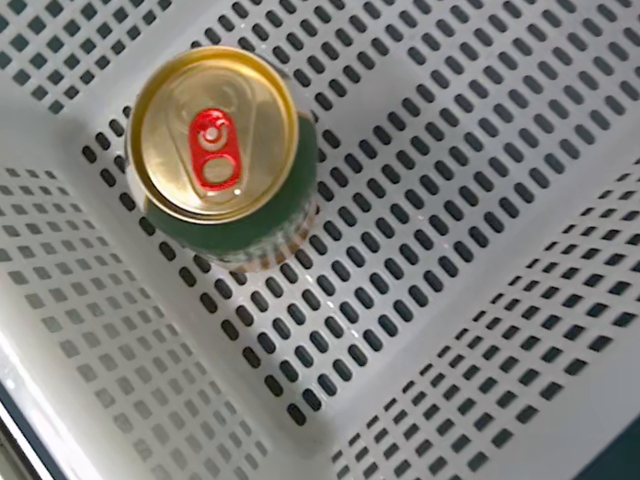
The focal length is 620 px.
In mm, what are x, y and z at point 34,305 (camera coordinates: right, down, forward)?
(-104, 22, 213)

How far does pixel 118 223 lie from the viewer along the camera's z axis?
0.297 meters

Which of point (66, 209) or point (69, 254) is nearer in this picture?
point (69, 254)

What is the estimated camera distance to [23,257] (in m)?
0.227

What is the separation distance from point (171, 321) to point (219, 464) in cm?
7.1

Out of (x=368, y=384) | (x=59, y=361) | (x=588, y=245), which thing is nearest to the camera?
(x=59, y=361)

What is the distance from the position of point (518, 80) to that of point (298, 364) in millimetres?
168

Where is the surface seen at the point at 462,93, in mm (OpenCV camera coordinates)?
(68, -69, 320)

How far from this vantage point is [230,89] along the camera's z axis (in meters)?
0.196

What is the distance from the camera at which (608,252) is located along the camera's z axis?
0.850 ft

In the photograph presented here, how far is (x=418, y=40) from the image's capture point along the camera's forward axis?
12.71 inches

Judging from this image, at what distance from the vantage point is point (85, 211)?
0.290 metres

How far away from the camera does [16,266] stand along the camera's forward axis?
0.705 ft

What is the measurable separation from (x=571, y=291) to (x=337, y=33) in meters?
0.161

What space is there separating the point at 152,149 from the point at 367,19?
0.554ft

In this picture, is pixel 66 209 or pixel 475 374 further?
pixel 66 209

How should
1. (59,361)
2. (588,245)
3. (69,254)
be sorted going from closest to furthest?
(59,361) → (69,254) → (588,245)

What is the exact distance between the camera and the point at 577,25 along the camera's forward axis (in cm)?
32.6

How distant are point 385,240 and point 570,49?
4.97 inches

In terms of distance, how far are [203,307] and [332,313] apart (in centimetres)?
6.3

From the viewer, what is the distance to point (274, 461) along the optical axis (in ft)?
0.913

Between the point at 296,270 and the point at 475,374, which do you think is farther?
the point at 296,270

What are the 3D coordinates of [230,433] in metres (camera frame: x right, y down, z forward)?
(-0.039, 0.076, 0.264)
